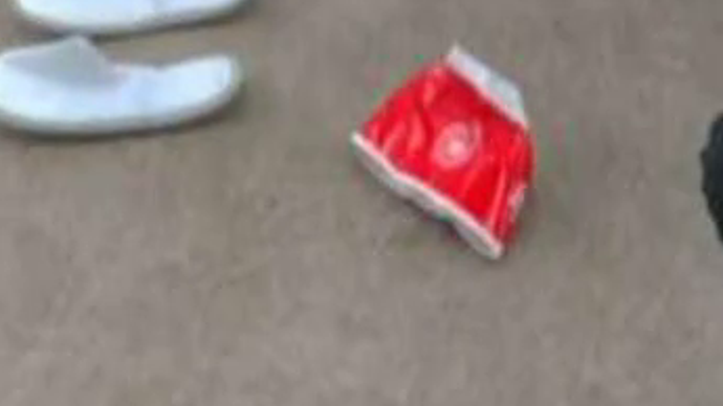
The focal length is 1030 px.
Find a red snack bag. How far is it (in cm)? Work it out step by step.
Location: (449, 145)
Endpoints: (393, 93), (527, 191)
Size in pixels = sqrt((527 - 393)^2 + (191 - 93)^2) = 166 px
Physical size ≈ 13.0 cm
Distance from the camera = focal length * physical size / size in pixels = 1030 * 13.0 / 166 = 80.7 cm
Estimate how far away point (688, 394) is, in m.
0.685
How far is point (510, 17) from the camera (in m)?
1.054
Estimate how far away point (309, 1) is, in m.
1.104
